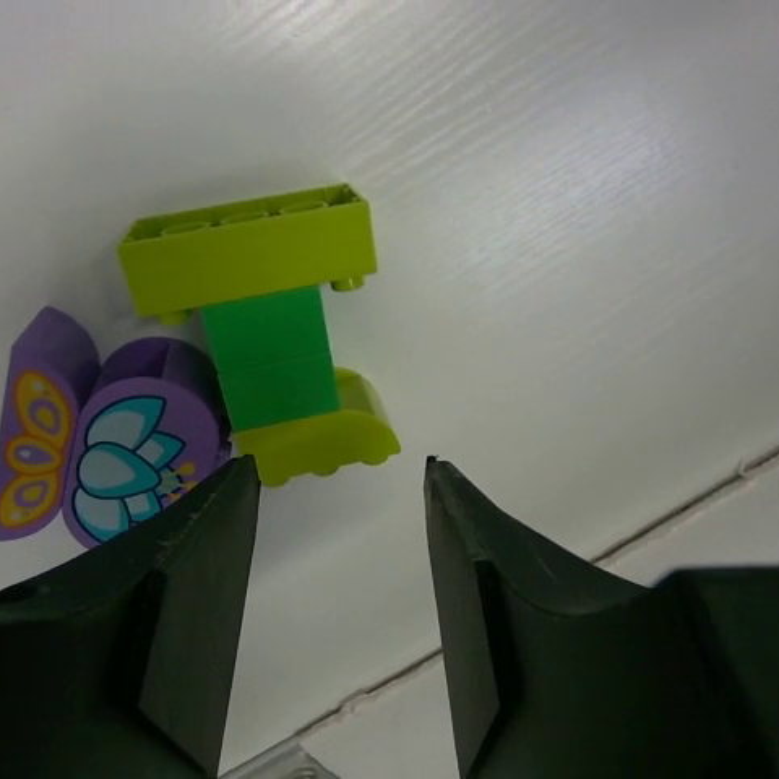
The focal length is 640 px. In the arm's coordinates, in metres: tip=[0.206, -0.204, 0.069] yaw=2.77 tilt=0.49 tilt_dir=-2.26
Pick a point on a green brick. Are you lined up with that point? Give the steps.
Green brick: at (288, 390)
Spot straight below the gripper: (321, 403)
Error right in the picture ~ -0.009 m
Error up in the picture ~ 0.005 m
Picture right, in the arm's axes = (cos(yaw), sin(yaw)) = (cos(2.77), sin(2.77)) = (-0.932, 0.363)
Picture up, in the arm's axes = (-sin(yaw), cos(yaw)) = (-0.363, -0.932)
Move = error right * picture right + error up * picture up = -0.009 * (-0.932, 0.363) + 0.005 * (-0.363, -0.932) = (0.007, -0.008) m
Goal = tip + move = (0.206, -0.204) + (0.007, -0.008) = (0.213, -0.212) m
Distance to move = sqrt(0.007**2 + (-0.008)**2) = 0.011 m
Lined up (within 0.02 m)? 0.011 < 0.02, so yes
